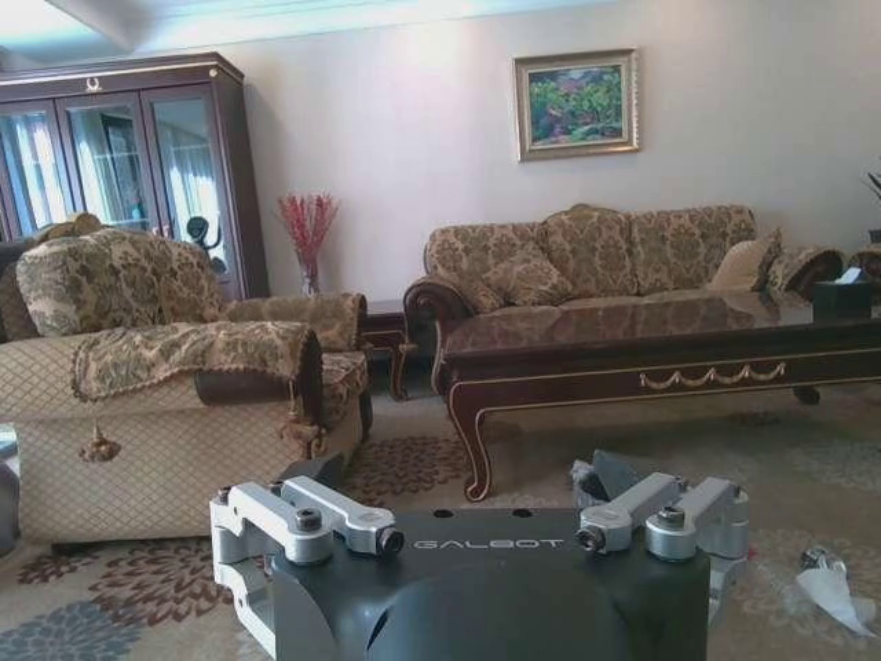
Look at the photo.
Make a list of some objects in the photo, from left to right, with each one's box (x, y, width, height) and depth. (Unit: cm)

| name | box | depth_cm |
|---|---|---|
| dark wooden cabinet | [0, 52, 268, 245] | 325.0 |
| beige patterned armchair | [0, 229, 372, 314] | 138.7 |
| brown patterned rug | [0, 386, 881, 275] | 174.1 |
| beige cushion | [0, 263, 39, 79] | 151.3 |
| beige cushion | [17, 229, 205, 107] | 162.4 |
| vase with red flowers | [278, 193, 61, 103] | 357.2 |
| beige cushion | [322, 351, 46, 77] | 185.1 |
| wooden side table | [361, 300, 55, 101] | 295.4 |
| floral patterned sofa | [405, 204, 439, 188] | 337.5 |
| beige cushion | [424, 223, 114, 59] | 338.6 |
| dark wooden coffee table | [445, 293, 436, 208] | 168.3 |
| beige cushion | [450, 277, 55, 37] | 296.1 |
| beige cushion | [485, 242, 88, 64] | 318.5 |
| gold framed painting | [513, 48, 127, 113] | 352.2 |
| beige cushion | [540, 204, 97, 93] | 337.8 |
| beige cushion | [630, 205, 126, 90] | 332.1 |
| beige cushion | [706, 229, 76, 63] | 298.0 |
| black tissue box | [814, 281, 59, 40] | 184.7 |

